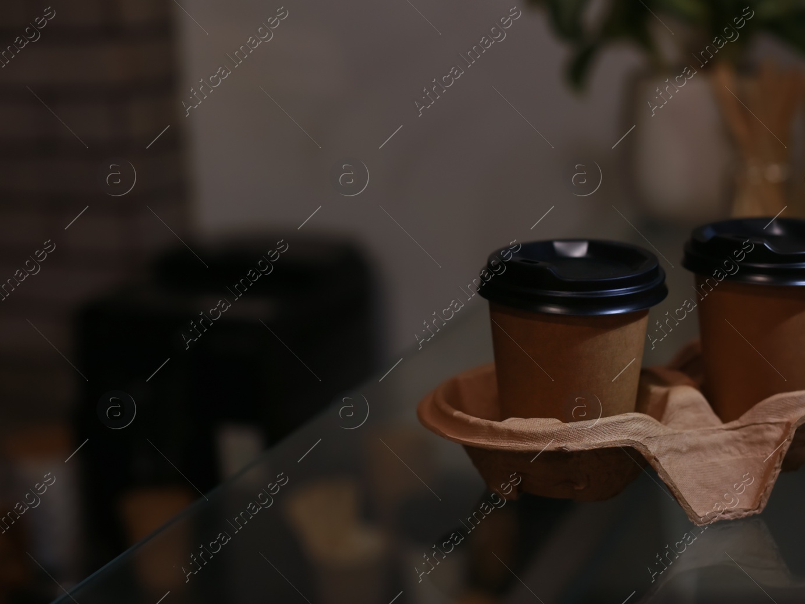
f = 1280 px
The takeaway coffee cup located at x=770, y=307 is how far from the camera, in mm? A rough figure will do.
583
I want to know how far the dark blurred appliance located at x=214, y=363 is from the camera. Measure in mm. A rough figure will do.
1176
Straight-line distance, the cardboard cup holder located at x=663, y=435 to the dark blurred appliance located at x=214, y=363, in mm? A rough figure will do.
697
